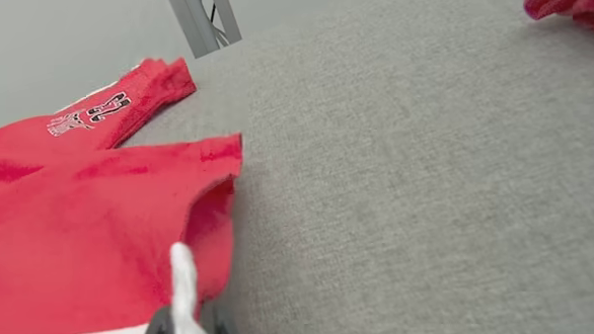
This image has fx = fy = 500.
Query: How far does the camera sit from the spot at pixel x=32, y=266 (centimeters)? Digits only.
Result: 18.9
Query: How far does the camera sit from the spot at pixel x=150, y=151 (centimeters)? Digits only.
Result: 22.9
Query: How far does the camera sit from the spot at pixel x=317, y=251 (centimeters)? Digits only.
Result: 17.8
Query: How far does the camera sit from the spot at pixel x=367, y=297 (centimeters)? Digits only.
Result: 15.8
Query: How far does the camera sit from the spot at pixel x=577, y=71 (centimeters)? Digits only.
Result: 22.3
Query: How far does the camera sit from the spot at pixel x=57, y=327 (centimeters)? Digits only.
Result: 15.5
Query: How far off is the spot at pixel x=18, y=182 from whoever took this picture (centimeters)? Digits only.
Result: 24.7
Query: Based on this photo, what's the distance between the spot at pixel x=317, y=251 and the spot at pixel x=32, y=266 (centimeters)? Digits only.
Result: 11.7
